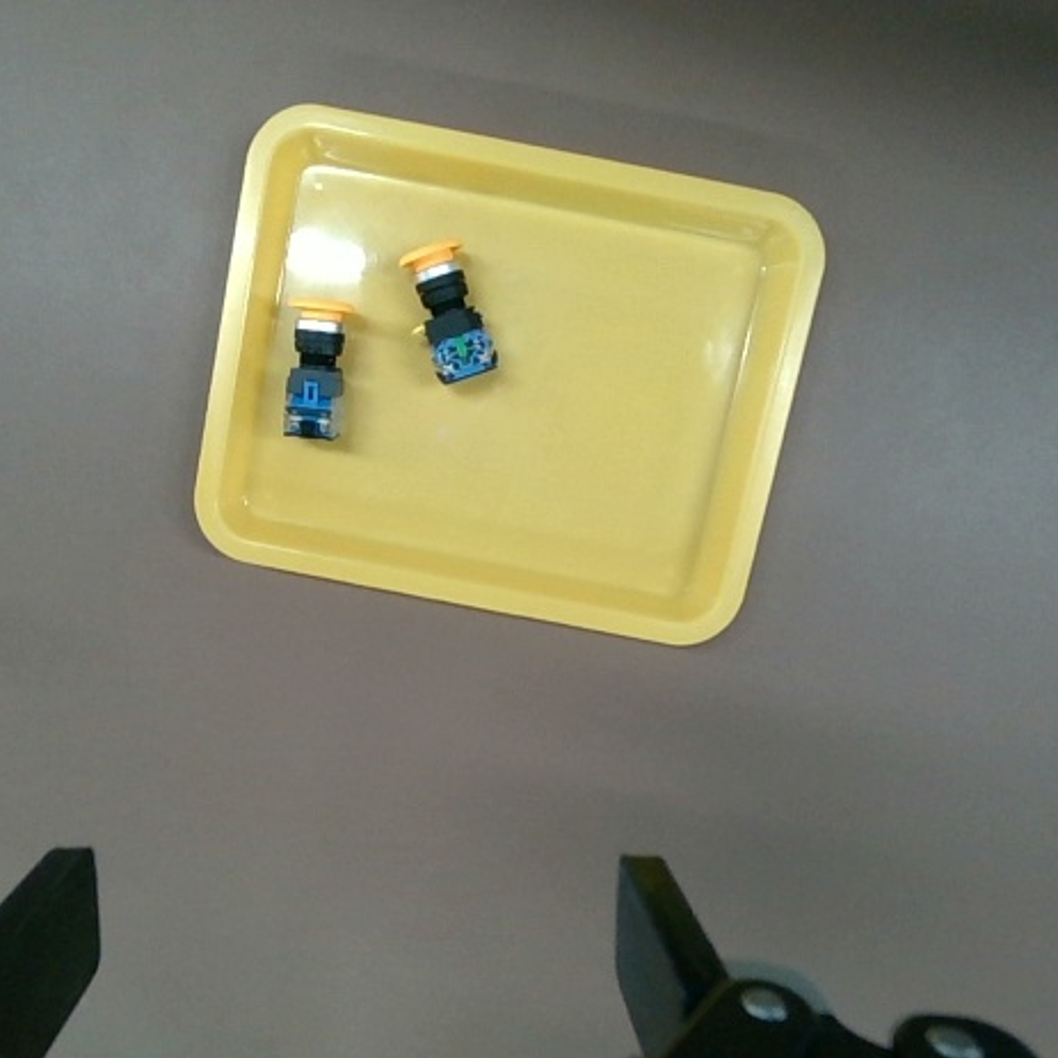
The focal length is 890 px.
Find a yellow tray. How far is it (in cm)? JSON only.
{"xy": [579, 485], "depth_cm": 54.7}
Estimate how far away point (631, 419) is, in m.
0.540
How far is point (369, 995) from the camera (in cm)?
59.6
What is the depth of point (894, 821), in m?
0.567
